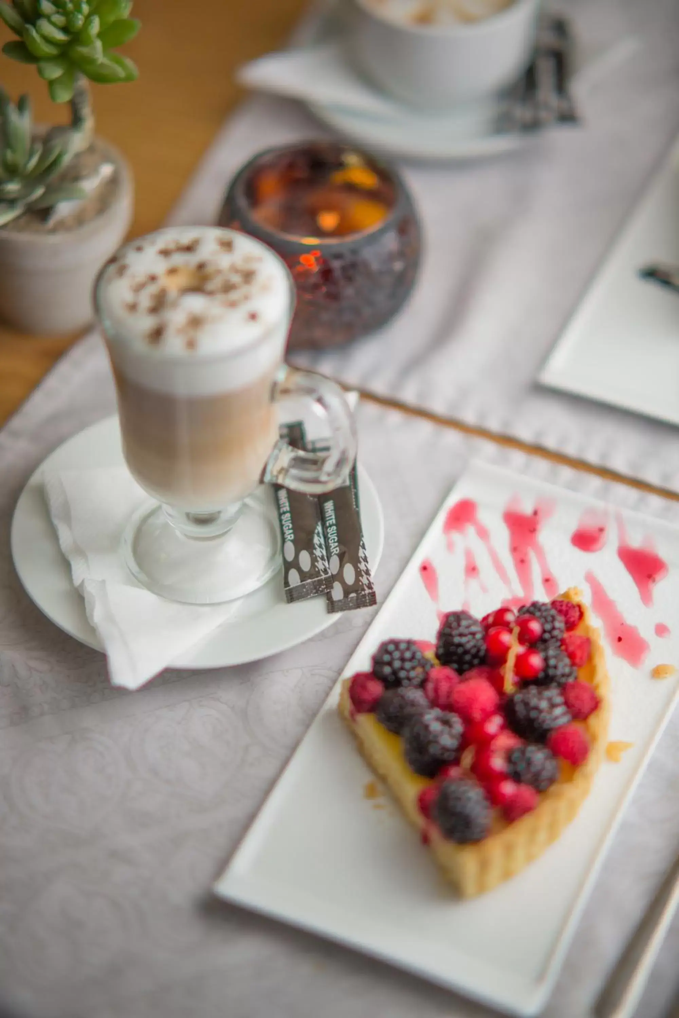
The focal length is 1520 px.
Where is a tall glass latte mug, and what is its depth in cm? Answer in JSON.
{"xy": [211, 407], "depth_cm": 55.9}
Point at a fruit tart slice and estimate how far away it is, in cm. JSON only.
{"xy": [485, 732], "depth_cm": 54.9}
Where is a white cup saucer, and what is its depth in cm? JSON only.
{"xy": [231, 636], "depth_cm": 59.6}
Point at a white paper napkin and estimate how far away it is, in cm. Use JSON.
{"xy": [110, 581], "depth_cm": 60.7}
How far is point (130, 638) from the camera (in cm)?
58.6
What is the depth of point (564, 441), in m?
0.704
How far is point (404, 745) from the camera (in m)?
0.554
